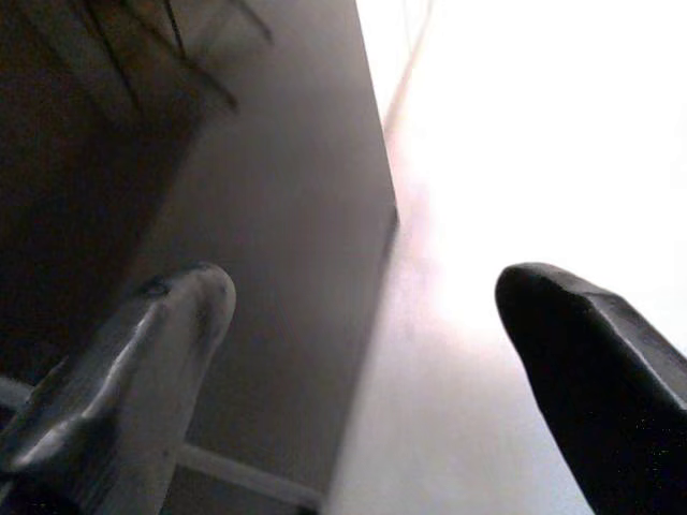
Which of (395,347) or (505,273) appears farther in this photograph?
(395,347)

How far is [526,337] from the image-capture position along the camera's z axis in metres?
0.092

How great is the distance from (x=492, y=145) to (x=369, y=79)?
0.459 meters

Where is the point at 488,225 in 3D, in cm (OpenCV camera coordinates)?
(30.1, -5.6, 90.1)

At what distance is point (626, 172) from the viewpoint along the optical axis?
902 mm

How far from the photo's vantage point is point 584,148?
37.54 inches

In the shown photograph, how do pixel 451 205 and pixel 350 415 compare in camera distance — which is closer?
pixel 350 415

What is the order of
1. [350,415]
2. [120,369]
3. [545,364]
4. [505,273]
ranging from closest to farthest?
[120,369] < [545,364] < [505,273] < [350,415]

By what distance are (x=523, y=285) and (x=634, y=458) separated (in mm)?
39

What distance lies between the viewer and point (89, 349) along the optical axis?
6.4 cm

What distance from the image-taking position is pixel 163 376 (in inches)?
2.75

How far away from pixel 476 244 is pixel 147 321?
870mm

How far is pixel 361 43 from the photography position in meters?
0.619

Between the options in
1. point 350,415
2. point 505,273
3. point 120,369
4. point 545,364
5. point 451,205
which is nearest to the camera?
point 120,369

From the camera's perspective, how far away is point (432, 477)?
2.153 feet

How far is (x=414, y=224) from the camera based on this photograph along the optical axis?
938 millimetres

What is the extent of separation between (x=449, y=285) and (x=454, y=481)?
13.46 inches

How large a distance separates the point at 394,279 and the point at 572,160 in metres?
0.480

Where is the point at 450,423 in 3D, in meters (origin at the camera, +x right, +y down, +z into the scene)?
(0.170, 0.272, 0.692)

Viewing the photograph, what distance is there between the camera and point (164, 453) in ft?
0.229

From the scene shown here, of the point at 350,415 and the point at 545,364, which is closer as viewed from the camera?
the point at 545,364

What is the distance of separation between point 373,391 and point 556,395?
70.7 cm

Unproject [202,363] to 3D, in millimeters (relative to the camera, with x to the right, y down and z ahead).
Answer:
(-28, 22, 87)
